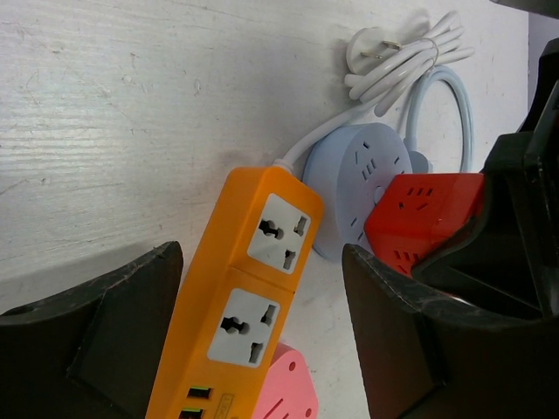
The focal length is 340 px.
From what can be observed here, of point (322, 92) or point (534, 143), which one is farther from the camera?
point (322, 92)

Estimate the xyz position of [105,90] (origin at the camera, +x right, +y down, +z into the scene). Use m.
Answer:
(-0.073, -0.053, 0.147)

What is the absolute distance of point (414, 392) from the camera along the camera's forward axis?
0.074m

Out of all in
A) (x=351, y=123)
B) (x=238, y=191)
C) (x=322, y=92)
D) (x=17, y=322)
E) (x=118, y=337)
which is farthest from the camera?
(x=351, y=123)

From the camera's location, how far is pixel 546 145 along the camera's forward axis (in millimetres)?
111

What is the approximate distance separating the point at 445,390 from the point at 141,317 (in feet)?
0.280

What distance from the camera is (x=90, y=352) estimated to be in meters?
0.078

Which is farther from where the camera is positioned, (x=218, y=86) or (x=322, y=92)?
(x=322, y=92)

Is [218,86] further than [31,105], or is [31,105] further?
[218,86]

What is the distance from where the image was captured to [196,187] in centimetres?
17.8

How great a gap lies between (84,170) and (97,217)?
0.068 ft

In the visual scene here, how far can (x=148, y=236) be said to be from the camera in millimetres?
163

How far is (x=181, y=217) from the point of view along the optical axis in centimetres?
17.4

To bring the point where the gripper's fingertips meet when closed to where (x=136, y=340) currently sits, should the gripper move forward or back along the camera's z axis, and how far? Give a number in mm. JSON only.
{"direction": "back", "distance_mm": 46}

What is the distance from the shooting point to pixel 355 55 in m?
0.231

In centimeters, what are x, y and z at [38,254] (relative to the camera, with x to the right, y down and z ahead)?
(-9.3, 1.7, 13.5)

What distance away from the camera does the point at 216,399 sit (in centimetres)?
15.7

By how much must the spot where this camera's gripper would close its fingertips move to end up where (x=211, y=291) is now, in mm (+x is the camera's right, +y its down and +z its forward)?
(-23, 19, 7)

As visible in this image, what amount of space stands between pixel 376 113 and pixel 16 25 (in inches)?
7.86

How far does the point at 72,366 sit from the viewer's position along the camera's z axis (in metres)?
0.071

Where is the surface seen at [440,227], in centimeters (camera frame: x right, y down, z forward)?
(9.3, 0.8, 19.0)

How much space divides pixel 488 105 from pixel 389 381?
47.0cm

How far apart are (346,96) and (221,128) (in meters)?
0.113

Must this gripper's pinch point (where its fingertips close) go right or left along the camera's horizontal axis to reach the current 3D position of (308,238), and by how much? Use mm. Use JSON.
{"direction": "right", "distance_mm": 25}

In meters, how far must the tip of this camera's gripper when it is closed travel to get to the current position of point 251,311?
0.036

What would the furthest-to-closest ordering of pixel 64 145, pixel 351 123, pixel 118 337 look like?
1. pixel 351 123
2. pixel 64 145
3. pixel 118 337

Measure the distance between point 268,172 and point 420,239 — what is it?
0.097 metres
